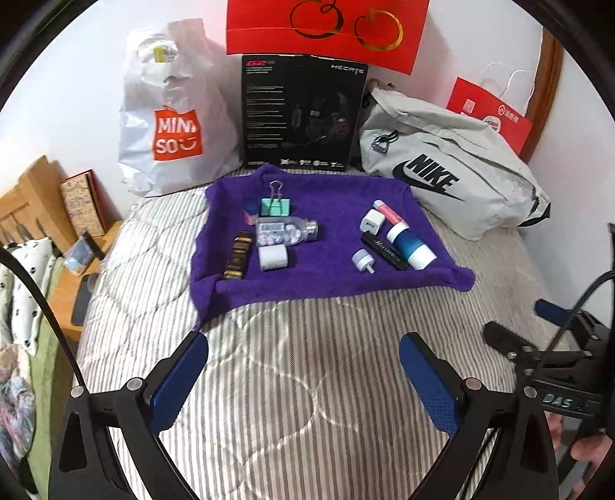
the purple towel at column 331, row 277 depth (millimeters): 257
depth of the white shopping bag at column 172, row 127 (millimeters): 264
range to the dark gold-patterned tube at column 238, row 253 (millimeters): 295
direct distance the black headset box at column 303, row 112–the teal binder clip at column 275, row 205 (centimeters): 18.0
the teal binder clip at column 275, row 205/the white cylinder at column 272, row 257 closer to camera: white cylinder
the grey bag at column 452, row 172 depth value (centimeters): 32.1
